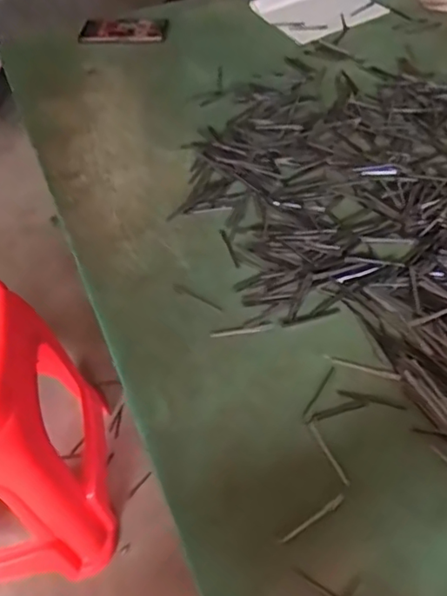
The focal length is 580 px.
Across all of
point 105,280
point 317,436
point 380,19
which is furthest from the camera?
point 380,19

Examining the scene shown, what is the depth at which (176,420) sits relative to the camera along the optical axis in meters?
0.54

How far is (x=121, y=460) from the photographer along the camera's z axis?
115.2cm

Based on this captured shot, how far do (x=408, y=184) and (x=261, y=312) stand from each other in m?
0.27

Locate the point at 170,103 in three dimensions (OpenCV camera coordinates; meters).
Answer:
(-0.079, -0.289, 0.860)

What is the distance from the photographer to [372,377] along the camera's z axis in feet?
1.85

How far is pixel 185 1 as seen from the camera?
105.5cm

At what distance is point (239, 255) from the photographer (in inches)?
26.74

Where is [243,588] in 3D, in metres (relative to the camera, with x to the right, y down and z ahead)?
(0.016, 0.229, 0.452)

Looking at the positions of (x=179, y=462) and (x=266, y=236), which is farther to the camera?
(x=266, y=236)

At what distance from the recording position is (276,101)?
0.87 m

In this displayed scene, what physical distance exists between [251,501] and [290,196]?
39.1 centimetres

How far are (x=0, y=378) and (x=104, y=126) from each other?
0.38 metres

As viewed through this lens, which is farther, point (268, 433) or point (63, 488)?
point (63, 488)

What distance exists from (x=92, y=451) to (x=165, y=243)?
490 mm

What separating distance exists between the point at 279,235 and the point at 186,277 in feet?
0.40

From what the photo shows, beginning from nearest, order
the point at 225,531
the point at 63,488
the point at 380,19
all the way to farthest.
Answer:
1. the point at 225,531
2. the point at 63,488
3. the point at 380,19

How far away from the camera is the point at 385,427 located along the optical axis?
1.732 feet

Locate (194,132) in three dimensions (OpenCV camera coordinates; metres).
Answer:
(-0.042, -0.236, 0.823)

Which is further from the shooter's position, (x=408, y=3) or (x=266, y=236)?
(x=408, y=3)

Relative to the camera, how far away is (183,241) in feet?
2.29

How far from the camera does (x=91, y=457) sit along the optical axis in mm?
1008

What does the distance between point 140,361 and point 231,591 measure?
233 mm
